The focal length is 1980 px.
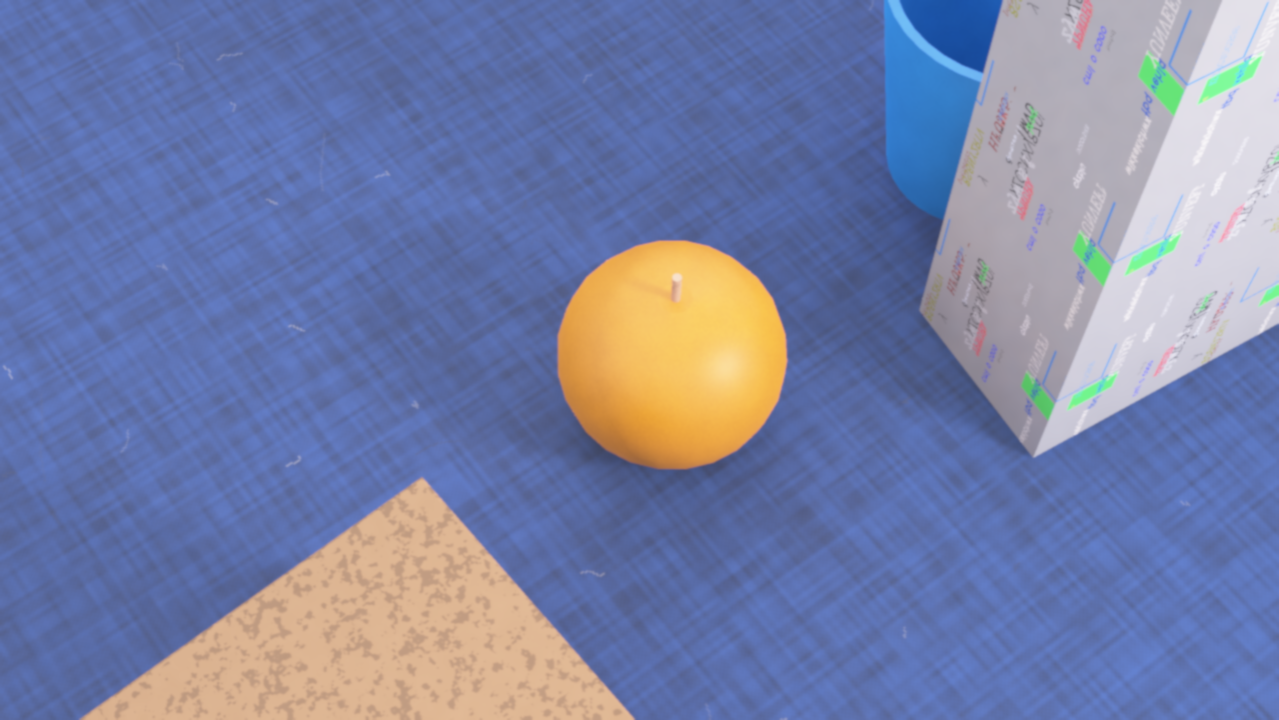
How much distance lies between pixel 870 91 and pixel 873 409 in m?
0.12

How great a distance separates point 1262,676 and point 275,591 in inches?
10.44

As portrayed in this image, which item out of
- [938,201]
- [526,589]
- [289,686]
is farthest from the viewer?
[938,201]

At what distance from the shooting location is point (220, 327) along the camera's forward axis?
1.900ft

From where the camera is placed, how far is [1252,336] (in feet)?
1.91

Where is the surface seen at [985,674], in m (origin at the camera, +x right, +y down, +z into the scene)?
(0.093, 0.084, 0.529)

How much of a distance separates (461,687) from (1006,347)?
0.19 meters

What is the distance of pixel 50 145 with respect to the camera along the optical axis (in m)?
0.61

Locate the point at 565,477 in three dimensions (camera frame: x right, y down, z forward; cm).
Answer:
(-2.1, 3.3, 55.6)

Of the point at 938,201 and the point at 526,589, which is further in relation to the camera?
the point at 938,201

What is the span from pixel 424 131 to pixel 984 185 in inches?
7.43

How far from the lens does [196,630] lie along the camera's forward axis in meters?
0.53

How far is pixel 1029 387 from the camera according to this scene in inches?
21.43

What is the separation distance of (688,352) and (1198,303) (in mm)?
140

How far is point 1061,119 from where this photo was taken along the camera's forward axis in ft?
1.53

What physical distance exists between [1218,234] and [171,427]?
0.954 ft

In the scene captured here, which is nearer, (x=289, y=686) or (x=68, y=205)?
(x=289, y=686)

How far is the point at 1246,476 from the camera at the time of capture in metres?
0.56

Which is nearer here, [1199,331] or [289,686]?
[289,686]

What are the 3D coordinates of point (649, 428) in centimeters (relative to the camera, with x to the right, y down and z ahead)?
(0.3, 1.8, 52.0)

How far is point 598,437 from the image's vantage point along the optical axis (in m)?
0.53

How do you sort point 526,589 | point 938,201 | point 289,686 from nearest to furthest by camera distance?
point 289,686 → point 526,589 → point 938,201

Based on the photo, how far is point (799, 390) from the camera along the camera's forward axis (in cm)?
57.2
